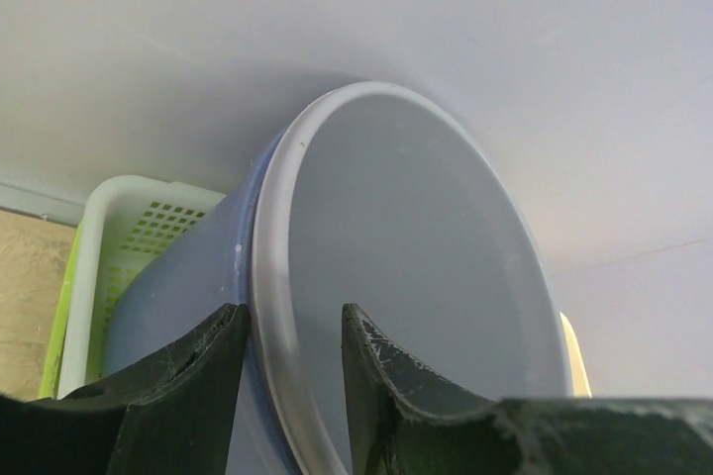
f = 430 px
Input: Along the approach vector, what's the offset from the TCP to the container at pixel [424, 257]?
Output: ~11 centimetres
Input: How far to the side of the end effector does the container at pixel [424, 257] lie?
Output: 8 centimetres to the right
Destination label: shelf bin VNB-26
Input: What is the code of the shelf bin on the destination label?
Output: VNB-26
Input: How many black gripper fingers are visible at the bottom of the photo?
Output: Two fingers
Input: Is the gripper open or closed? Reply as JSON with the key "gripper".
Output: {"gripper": "open"}
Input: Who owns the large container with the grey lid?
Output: I can't tell who owns it from the photo.
